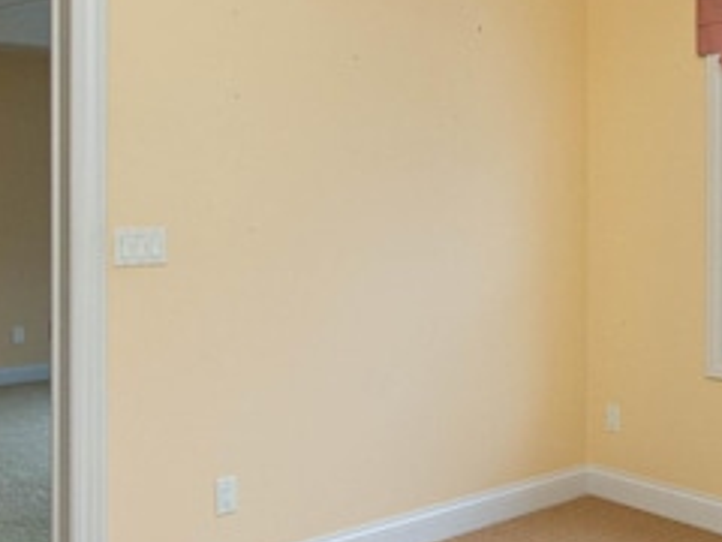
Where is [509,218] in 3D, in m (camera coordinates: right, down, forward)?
(0.64, -0.23, 4.26)

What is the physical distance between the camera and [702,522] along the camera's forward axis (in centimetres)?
402

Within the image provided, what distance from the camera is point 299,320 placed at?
3.62 m

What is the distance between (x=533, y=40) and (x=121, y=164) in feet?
6.44

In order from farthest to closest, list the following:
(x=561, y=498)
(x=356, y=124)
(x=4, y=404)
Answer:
(x=4, y=404), (x=561, y=498), (x=356, y=124)

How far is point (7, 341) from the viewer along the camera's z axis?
26.8ft

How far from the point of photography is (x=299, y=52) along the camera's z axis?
11.7 ft

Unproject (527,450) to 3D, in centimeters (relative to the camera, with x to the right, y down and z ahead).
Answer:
(74, 78, 436)

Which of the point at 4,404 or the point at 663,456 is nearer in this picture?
the point at 663,456

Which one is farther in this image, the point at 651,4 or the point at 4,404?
the point at 4,404

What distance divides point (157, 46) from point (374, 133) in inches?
35.3

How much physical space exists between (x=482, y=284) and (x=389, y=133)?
78cm

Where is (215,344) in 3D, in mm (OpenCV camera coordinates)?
(-470, 243, 3413)

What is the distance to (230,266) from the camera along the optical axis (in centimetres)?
344

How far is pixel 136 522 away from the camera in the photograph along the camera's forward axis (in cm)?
327

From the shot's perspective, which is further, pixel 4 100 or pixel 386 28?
pixel 4 100

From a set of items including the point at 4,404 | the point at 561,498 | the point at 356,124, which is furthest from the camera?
the point at 4,404

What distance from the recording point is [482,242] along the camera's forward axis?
4.17 m

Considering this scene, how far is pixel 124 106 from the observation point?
319 cm

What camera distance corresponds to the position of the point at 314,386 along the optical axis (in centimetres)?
367

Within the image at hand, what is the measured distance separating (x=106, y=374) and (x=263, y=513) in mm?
774

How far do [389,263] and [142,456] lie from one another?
45.8 inches

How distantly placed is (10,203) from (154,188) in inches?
209
